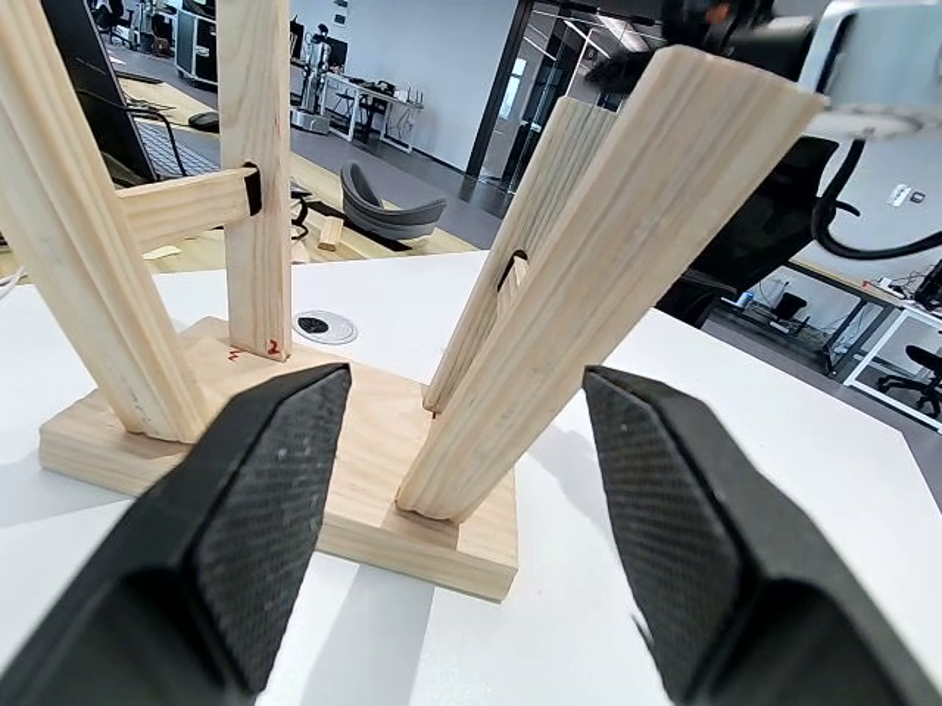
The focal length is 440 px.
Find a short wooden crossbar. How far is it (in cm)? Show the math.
Position in the image: (183, 208)
Edges: (185, 178), (196, 234)
Span in the image = sqrt((196 - 185)**2 + (234 - 178)**2) = 57 px
Physical span ~ 2.4 cm
Distance = focal length * physical span / span in the image = 440 * 2.4 / 57 = 18.5 cm
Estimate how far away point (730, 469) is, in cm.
6.0
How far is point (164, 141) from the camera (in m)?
0.732
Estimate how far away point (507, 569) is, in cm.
22.1
